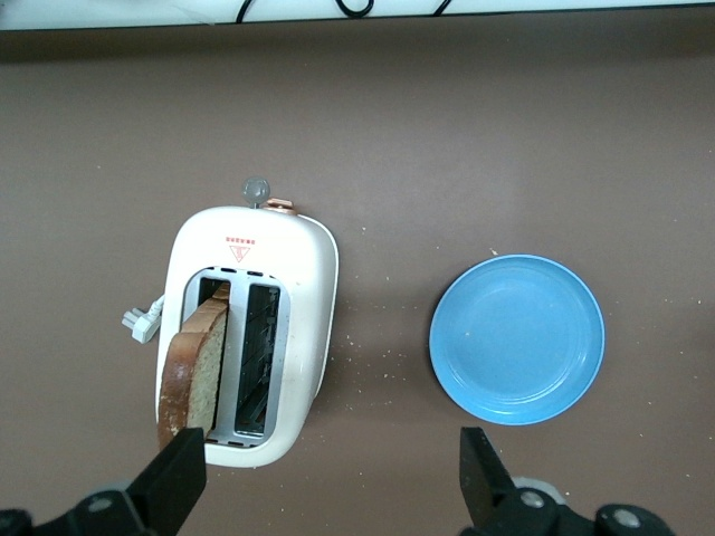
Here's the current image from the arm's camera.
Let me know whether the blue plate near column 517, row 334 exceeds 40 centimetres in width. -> no
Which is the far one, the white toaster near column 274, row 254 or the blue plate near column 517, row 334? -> the blue plate
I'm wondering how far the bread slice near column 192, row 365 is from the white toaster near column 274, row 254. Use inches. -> Best guess: 4.2 inches.
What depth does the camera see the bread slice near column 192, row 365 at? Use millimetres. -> The camera is 284 millimetres from the bread slice near column 192, row 365.
